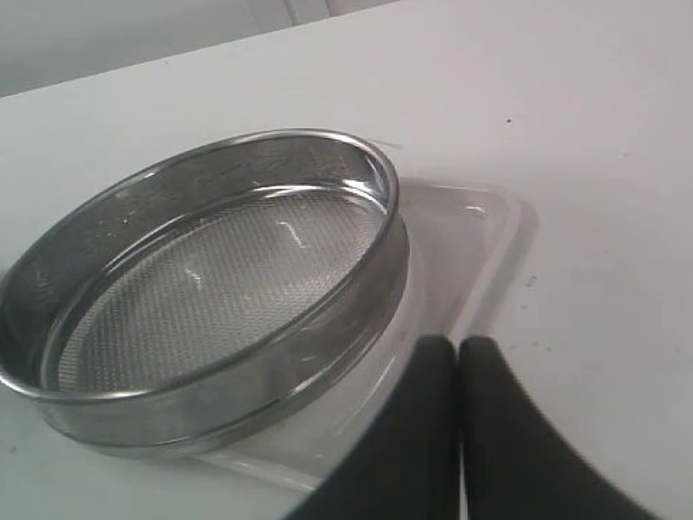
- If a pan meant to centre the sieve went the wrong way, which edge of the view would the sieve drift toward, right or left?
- left
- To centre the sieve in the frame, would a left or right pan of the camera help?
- left
